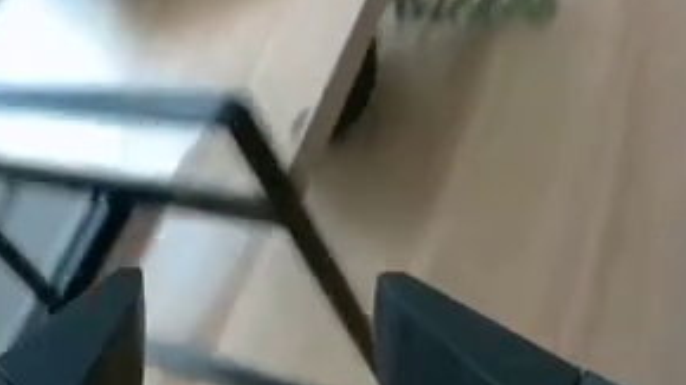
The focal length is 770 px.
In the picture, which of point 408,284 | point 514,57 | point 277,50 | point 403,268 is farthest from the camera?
point 514,57

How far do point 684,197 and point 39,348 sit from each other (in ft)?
1.014

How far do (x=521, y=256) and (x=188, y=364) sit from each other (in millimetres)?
166

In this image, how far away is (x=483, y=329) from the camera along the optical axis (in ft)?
0.298

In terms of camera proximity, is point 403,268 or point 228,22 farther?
point 403,268

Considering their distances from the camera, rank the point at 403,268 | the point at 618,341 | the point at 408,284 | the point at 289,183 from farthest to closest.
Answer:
the point at 403,268 > the point at 618,341 > the point at 289,183 > the point at 408,284

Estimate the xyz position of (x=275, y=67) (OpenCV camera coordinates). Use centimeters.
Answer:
(-2.2, -4.1, 25.0)

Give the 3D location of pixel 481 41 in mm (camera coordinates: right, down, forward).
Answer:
(70, -80, 420)

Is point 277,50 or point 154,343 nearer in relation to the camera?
point 277,50

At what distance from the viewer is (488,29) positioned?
0.422 meters

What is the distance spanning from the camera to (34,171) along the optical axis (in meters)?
0.266

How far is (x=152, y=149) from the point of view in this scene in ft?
0.758

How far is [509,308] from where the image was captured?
0.336 m

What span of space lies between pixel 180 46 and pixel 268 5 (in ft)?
0.118

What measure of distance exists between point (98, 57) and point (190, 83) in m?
0.056

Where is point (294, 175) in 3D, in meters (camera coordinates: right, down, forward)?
(-0.014, -0.005, 0.221)

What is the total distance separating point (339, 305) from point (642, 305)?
126 millimetres

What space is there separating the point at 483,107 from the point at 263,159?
0.703 feet

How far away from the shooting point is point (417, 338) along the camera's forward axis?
0.093 metres

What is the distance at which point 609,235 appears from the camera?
1.108ft

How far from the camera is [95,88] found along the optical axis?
0.920 feet

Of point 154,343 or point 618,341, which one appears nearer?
point 618,341

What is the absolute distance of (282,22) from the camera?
0.856 ft
